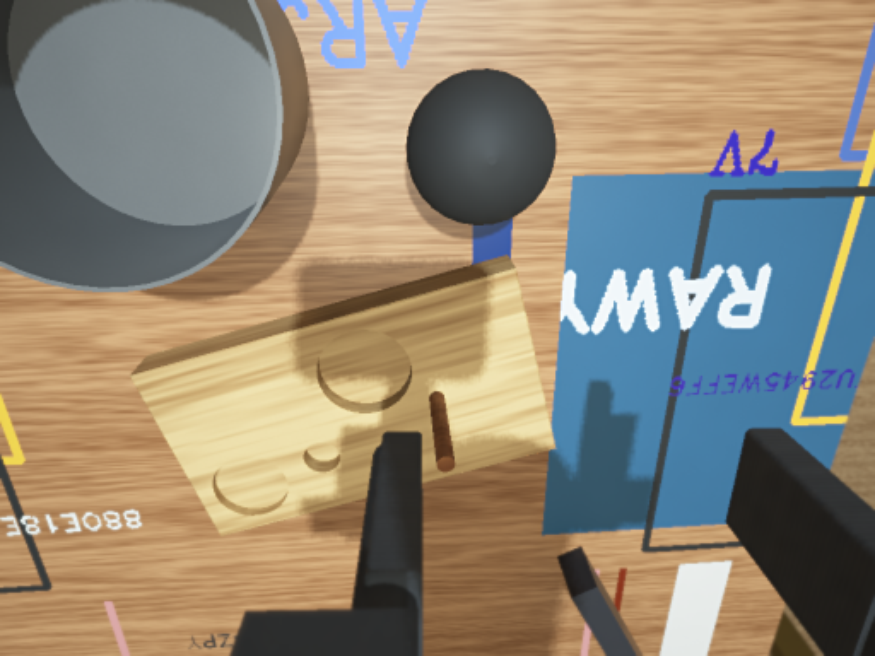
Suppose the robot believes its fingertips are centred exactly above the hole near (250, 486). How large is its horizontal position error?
4.5 inches
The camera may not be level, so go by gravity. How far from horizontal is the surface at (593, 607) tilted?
1°
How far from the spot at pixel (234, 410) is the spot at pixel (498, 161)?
4.9 inches
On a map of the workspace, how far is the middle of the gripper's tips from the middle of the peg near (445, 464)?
1.4 inches
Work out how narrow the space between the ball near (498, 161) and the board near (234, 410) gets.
0.8 inches
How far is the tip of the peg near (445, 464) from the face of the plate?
1.5 inches
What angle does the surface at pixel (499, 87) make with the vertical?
35°
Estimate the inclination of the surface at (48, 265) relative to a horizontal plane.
89°
